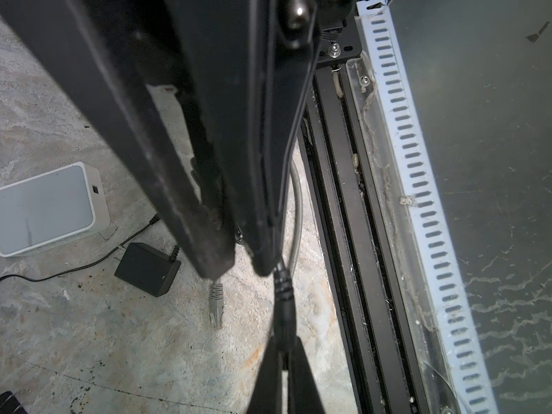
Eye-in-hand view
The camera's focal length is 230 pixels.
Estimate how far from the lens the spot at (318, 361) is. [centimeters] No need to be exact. 24
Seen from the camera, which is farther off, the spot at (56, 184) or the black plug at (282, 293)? spot at (56, 184)
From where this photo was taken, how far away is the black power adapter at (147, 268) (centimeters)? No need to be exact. 24
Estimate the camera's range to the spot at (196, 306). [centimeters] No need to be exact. 25
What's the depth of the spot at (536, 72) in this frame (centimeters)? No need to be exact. 28
